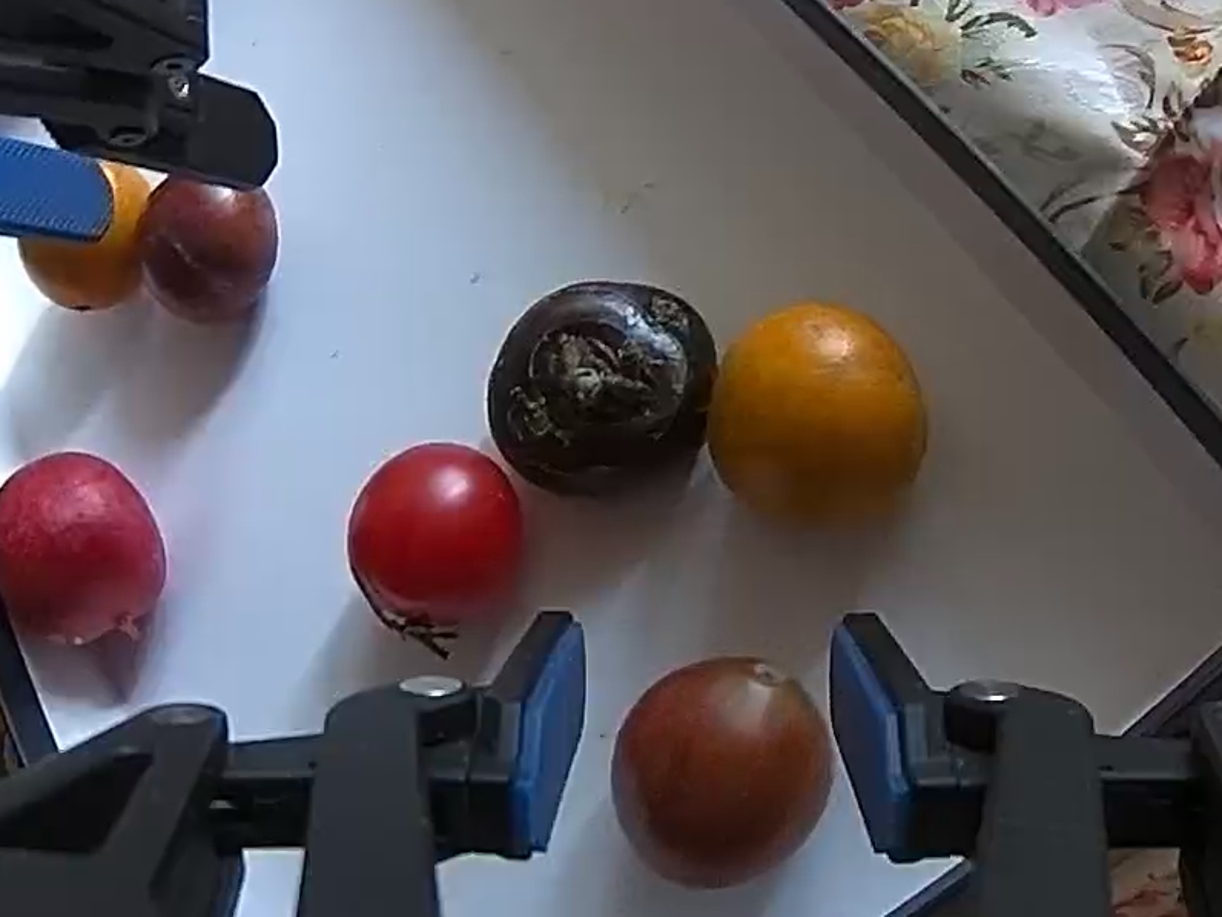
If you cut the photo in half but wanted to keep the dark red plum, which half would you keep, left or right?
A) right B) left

B)

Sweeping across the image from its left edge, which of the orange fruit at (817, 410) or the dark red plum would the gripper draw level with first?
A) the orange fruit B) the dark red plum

B)

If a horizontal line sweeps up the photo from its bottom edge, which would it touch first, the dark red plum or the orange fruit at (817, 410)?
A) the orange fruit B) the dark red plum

A)

